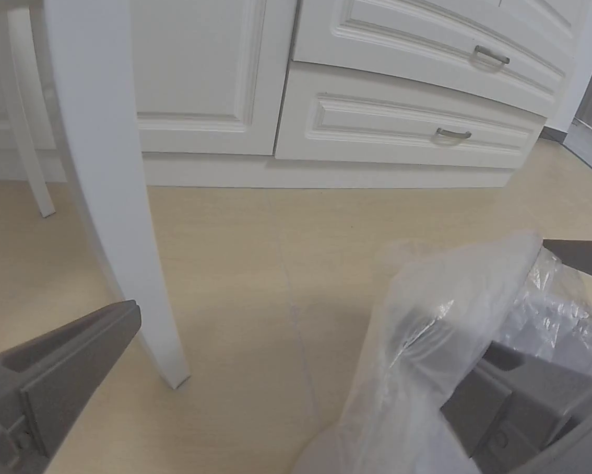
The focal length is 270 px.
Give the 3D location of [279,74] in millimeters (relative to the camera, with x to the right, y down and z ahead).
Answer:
(-21, -245, 364)

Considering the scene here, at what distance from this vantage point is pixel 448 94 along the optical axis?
1.486ft

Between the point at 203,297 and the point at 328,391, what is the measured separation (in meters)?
0.20

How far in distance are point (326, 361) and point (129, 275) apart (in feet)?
0.95

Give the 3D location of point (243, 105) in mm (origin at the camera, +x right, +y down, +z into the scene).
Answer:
(-82, -208, 391)

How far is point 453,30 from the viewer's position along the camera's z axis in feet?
1.13

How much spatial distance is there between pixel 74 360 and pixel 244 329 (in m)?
0.31

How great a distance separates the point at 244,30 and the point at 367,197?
42.3cm

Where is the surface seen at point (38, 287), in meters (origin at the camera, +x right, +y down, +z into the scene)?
(-0.357, 0.095, 0.288)

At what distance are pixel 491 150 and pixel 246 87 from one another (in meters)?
0.65

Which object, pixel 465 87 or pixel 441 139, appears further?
pixel 441 139

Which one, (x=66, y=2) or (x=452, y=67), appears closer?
(x=66, y=2)

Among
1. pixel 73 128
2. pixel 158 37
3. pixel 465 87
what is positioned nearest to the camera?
pixel 73 128

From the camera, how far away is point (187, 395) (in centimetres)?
27.7

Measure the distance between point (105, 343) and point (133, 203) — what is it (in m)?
0.05

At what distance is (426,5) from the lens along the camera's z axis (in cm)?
30.9

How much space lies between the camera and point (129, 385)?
0.856 feet

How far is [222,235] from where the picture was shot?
17.43 inches

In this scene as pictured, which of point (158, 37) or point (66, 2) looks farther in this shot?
point (158, 37)

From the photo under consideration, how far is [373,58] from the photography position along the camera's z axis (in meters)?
0.36

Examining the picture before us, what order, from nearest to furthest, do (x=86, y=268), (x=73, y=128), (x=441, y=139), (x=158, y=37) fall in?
1. (x=73, y=128)
2. (x=158, y=37)
3. (x=86, y=268)
4. (x=441, y=139)

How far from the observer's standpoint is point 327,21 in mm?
306

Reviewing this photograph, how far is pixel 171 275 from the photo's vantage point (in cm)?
37.4
